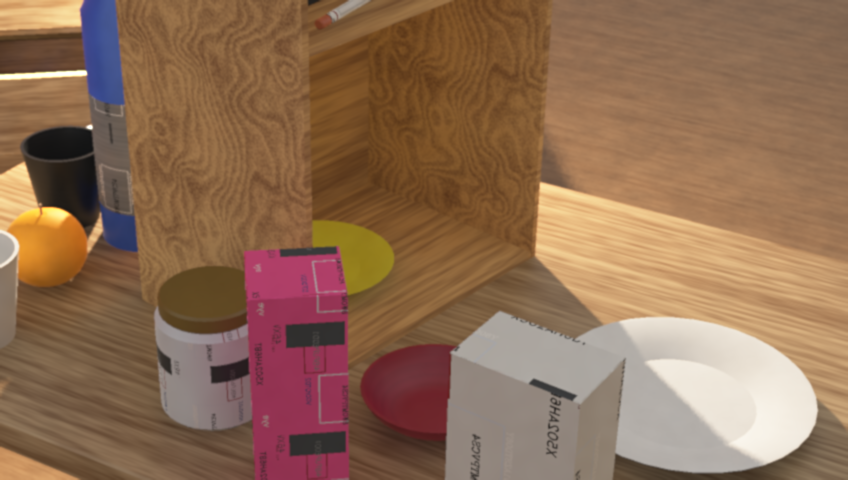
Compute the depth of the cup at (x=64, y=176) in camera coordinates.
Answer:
The estimated depth of the cup at (x=64, y=176) from the camera is 137.1 cm.
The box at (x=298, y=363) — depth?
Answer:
The depth of the box at (x=298, y=363) is 98.7 cm.
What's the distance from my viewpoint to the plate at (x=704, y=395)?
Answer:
The estimated depth of the plate at (x=704, y=395) from the camera is 118.5 cm.
